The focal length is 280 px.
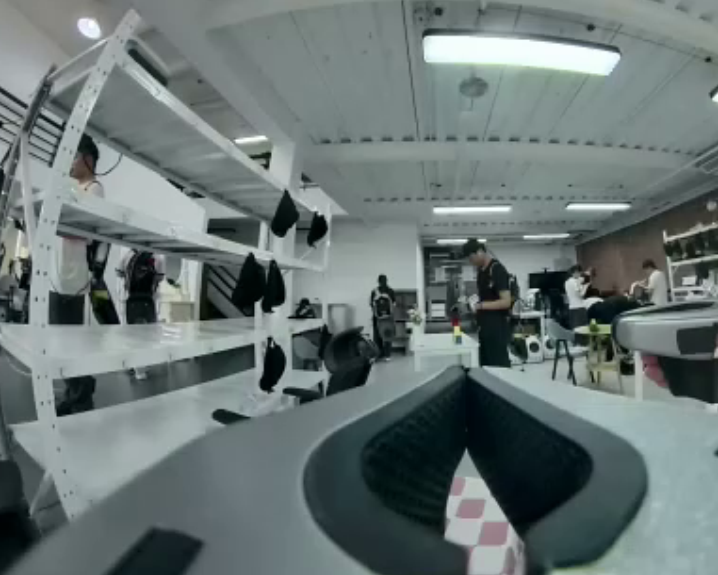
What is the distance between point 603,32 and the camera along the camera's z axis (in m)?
0.863

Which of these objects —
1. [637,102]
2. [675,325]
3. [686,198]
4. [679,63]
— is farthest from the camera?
[686,198]

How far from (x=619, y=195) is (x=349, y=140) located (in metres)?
4.482

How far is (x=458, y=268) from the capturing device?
471.6cm

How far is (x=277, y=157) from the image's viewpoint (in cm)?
262.1

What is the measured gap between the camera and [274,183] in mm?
1603

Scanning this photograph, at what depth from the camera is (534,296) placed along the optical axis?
14.762 feet

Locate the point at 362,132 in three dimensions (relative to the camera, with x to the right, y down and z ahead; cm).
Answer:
(-3.4, -157.9, 272.9)

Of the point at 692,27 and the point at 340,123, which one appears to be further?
the point at 340,123

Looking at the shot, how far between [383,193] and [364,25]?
9.903ft

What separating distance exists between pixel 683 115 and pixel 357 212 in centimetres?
468.3

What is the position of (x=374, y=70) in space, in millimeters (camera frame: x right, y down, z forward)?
(11, -1594, 1784)

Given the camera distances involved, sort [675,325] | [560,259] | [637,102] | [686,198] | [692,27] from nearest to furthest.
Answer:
[675,325], [692,27], [637,102], [686,198], [560,259]

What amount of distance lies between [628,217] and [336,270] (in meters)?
5.596

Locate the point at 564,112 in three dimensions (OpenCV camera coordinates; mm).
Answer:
(1778, -1582, 1785)

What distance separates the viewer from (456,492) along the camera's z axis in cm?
73.7

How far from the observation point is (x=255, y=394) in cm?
171.4

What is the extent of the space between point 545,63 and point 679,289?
4206 mm

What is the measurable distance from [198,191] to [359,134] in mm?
1737

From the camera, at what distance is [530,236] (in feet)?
14.214

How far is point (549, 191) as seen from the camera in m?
3.592

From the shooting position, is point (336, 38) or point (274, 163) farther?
point (274, 163)

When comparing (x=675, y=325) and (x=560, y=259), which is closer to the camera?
(x=675, y=325)
